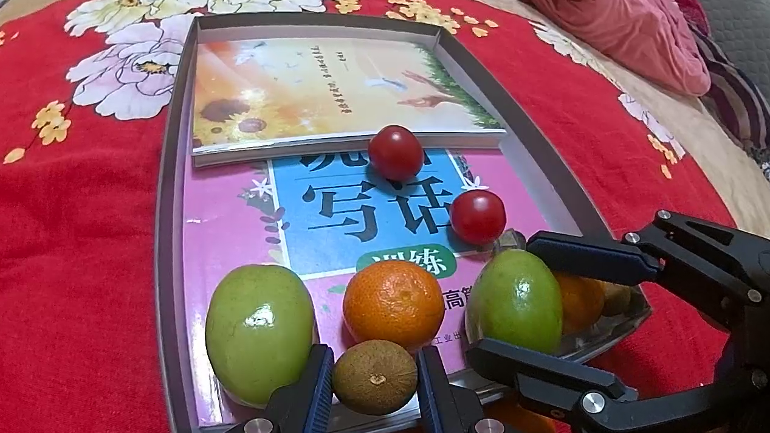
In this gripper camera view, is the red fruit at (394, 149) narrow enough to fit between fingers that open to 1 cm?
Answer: no
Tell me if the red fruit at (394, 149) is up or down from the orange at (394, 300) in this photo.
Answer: up
